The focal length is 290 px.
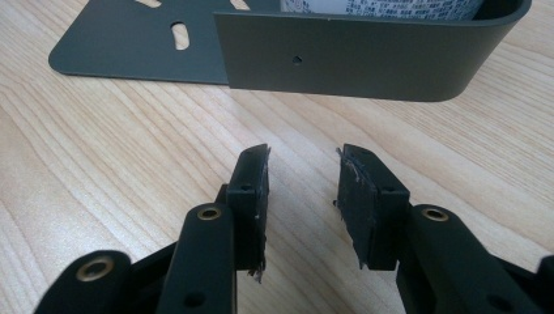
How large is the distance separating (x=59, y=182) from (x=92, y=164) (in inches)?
0.55

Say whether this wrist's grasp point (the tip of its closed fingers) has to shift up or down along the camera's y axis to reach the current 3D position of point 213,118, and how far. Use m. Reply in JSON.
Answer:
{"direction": "up", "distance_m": 0.024}

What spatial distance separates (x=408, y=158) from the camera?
0.391 ft

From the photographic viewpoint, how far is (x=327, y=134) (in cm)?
12.6

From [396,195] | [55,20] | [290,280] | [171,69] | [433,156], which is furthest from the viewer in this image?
[55,20]

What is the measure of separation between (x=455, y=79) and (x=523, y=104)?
4.0 cm

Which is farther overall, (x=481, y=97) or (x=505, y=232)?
(x=481, y=97)

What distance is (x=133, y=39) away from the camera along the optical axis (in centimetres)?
15.8

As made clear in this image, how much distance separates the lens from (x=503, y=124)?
127mm

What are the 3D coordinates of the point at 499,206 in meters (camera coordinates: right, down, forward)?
(0.086, 0.019, 0.108)

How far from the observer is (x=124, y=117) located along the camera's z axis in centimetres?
13.3

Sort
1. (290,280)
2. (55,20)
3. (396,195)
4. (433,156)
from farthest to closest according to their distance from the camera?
(55,20), (433,156), (290,280), (396,195)

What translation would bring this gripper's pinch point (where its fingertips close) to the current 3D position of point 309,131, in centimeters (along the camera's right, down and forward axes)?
(0.6, -1.8, 1.5)

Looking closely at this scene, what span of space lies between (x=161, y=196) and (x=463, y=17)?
5.43 inches

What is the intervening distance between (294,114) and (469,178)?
7.7cm

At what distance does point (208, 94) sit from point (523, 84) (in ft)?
0.508

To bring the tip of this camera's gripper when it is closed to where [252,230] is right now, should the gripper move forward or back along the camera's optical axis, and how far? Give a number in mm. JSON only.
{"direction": "back", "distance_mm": 40}

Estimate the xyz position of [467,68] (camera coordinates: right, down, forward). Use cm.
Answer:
(8.1, -3.7, 11.9)

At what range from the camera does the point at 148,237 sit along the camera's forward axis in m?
0.105

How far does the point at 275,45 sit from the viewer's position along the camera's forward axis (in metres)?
0.115

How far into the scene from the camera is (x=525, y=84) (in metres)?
0.139

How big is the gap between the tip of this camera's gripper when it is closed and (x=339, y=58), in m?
0.051

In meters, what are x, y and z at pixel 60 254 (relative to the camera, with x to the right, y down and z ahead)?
(-0.079, 0.036, 0.103)

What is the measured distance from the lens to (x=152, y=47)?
155 mm

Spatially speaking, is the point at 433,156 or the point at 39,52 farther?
the point at 39,52

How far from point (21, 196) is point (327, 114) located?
13.3 centimetres

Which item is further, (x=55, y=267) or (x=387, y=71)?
(x=387, y=71)
